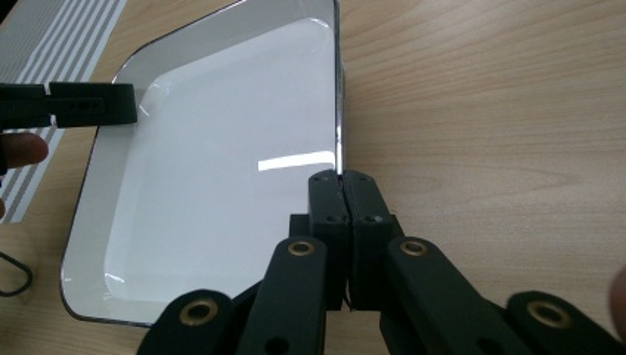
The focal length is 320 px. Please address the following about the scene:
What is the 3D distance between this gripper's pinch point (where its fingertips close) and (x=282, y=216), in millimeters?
47

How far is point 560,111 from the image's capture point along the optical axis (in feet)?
0.457

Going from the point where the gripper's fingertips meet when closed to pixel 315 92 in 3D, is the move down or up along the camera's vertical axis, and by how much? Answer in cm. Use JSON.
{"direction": "up", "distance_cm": 5.3}

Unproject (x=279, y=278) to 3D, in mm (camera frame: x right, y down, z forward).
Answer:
(-6, 19, 61)

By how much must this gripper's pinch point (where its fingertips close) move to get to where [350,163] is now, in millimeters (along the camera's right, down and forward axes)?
(11, -16, 56)

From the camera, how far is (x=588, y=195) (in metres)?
0.123

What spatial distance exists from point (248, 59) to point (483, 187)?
0.479ft

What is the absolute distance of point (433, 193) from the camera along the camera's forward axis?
0.145m

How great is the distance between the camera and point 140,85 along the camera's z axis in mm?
212

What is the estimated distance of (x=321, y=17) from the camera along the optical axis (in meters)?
0.174

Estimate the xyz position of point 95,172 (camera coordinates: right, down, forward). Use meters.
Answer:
(-0.132, -0.004, 0.195)

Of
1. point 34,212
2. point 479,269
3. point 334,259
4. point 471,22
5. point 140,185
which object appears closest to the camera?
point 334,259

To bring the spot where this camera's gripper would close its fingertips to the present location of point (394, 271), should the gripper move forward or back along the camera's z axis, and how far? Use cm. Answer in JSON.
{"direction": "back", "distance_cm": 4.6}

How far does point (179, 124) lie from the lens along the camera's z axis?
0.200 meters

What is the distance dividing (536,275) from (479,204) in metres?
0.033

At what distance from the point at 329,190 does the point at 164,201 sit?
13.3cm

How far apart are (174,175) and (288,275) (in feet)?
0.495

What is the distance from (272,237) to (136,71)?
14.8 cm

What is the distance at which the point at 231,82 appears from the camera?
0.194 meters

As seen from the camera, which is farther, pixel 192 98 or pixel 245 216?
pixel 192 98

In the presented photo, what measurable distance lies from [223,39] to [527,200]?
0.603 feet

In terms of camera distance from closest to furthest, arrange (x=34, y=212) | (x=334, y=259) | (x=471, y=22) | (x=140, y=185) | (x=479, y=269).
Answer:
(x=334, y=259) → (x=479, y=269) → (x=471, y=22) → (x=140, y=185) → (x=34, y=212)

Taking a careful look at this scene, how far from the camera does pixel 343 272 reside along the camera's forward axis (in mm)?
79

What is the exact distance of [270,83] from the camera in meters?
0.182

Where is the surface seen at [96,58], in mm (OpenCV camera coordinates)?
(-227, -126, 335)
